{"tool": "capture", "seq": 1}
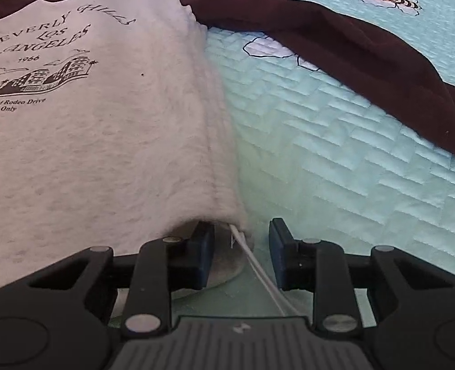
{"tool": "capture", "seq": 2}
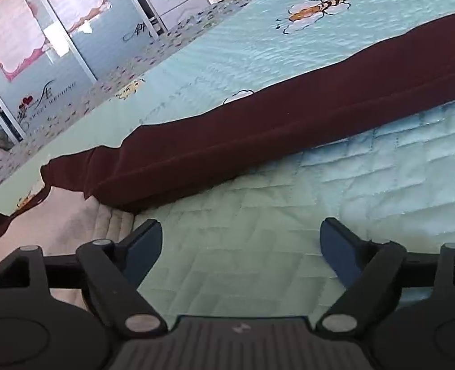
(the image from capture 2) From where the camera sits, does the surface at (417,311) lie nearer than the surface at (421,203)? Yes.
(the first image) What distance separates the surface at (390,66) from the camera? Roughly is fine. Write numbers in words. Twenty-seven centimetres.
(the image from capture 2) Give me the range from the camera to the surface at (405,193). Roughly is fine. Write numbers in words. Thirteen centimetres.
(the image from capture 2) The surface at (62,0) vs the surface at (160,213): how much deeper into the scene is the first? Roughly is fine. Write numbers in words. One hundred sixty-three centimetres.
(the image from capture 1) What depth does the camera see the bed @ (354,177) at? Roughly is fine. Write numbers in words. Nineteen centimetres.
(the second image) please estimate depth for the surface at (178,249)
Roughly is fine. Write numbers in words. Nineteen centimetres.
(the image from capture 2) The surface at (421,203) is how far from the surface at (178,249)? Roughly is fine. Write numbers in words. Thirteen centimetres.
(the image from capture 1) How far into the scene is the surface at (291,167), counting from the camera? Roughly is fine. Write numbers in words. Twenty centimetres.
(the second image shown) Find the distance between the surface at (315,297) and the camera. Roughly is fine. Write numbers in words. Twelve centimetres.
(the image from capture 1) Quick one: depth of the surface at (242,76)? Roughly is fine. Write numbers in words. Twenty-seven centimetres.
